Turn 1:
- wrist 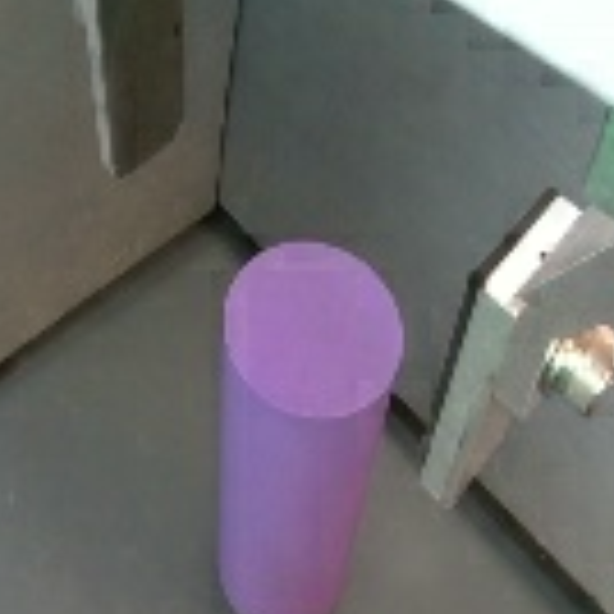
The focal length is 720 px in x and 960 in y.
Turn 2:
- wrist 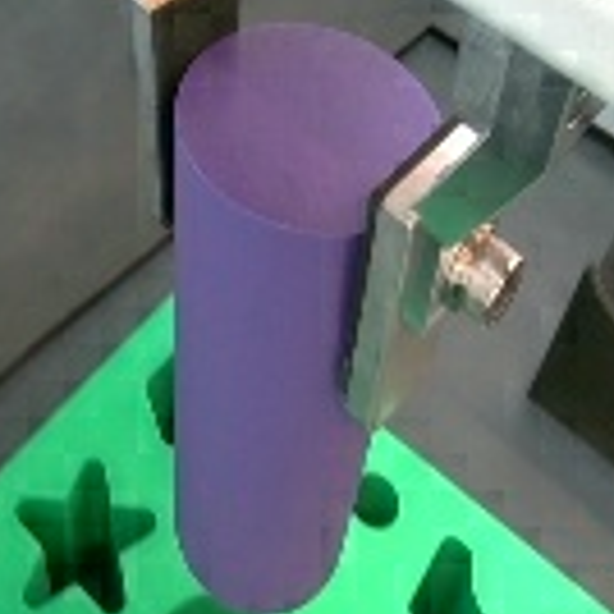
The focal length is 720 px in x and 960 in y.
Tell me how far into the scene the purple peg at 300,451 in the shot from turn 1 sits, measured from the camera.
19.1cm.
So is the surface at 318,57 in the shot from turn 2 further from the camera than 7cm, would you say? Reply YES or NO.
YES.
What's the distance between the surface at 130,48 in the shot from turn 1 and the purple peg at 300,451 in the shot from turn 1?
8.9cm.
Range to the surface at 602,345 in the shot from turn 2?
38.9cm.
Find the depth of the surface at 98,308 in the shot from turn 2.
40.9cm.
